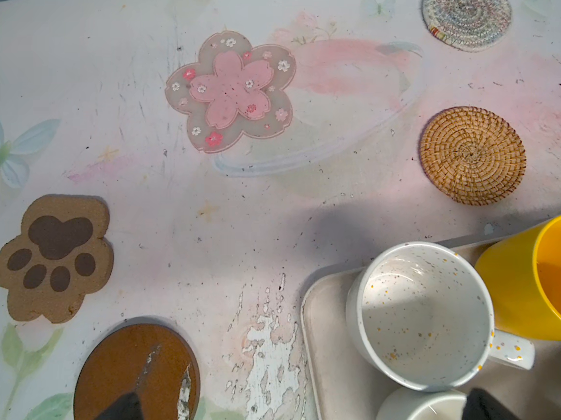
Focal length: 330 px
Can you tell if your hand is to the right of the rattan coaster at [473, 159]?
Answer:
nope
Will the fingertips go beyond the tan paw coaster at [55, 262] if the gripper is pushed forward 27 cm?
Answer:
yep
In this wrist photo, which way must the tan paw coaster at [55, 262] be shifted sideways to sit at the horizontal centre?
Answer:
right
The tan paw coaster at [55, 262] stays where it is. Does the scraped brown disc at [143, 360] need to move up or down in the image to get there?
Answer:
up
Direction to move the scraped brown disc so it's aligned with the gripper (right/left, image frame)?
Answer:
right
